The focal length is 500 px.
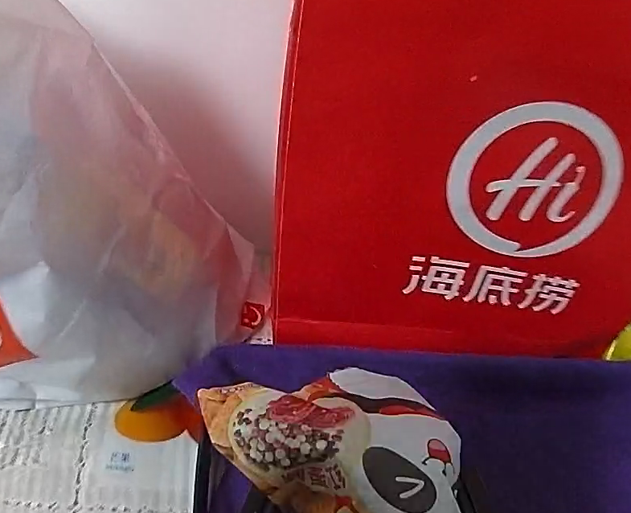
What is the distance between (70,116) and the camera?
0.549ft

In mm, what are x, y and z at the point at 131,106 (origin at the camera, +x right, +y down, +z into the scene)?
(-88, -74, 219)

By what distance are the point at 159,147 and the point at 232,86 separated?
75 mm

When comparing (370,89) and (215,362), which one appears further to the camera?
(215,362)

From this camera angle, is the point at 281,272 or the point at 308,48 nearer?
the point at 308,48

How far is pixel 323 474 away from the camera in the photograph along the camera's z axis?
8.9cm

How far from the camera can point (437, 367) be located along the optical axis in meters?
0.272

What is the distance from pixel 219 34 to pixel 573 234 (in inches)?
8.75

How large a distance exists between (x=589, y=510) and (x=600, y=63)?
24.8cm

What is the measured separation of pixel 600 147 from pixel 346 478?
0.589 feet

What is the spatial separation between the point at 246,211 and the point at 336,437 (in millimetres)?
265

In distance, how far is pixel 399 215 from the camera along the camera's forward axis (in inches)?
8.63

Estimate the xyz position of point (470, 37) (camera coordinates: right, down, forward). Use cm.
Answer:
(5.3, -8.2, 16.1)

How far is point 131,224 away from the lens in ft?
0.675

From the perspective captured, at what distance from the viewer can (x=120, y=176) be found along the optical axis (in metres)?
0.200

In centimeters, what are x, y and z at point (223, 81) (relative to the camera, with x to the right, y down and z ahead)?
(-5.7, -10.8, 28.7)

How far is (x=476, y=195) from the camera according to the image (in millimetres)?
209

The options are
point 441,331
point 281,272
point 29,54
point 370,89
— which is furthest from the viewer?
point 441,331

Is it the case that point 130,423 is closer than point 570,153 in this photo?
No

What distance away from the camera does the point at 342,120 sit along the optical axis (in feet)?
0.613

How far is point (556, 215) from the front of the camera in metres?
0.213

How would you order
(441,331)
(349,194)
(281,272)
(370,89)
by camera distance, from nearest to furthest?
(370,89) < (349,194) < (281,272) < (441,331)

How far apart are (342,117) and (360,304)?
4.26 inches
